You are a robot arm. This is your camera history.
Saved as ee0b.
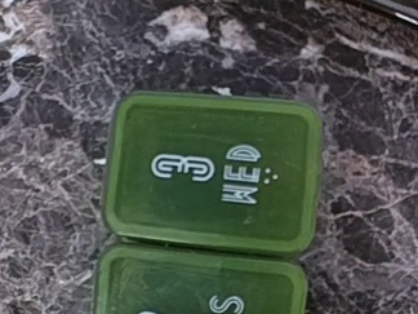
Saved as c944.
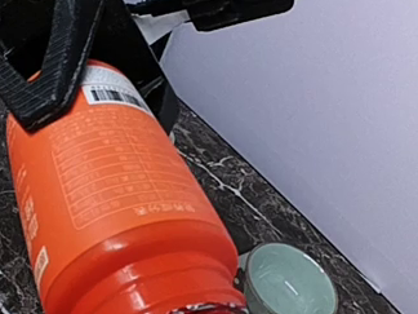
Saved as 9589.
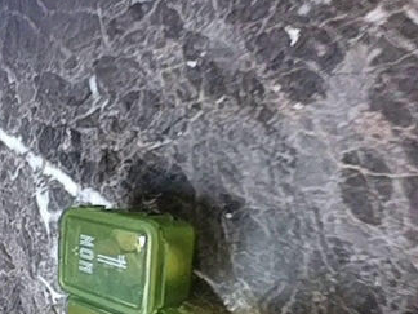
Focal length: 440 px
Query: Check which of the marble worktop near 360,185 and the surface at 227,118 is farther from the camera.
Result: The surface at 227,118.
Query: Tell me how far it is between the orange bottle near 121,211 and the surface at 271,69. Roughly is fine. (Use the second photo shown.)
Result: 28 inches.
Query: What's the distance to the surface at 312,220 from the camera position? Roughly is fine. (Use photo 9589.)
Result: 5 inches.
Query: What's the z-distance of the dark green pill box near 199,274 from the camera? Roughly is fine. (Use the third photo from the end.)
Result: 3 inches.
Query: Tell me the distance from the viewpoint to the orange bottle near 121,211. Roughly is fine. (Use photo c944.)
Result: 4 inches.
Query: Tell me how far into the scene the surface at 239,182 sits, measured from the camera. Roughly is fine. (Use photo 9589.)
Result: 5 inches.
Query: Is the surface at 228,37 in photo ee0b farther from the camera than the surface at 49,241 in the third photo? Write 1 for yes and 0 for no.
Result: 0
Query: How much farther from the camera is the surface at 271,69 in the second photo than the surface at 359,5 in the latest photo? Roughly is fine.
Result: 26 inches.
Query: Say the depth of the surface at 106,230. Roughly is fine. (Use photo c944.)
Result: 4 inches.
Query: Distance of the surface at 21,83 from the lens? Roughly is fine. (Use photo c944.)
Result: 5 inches.
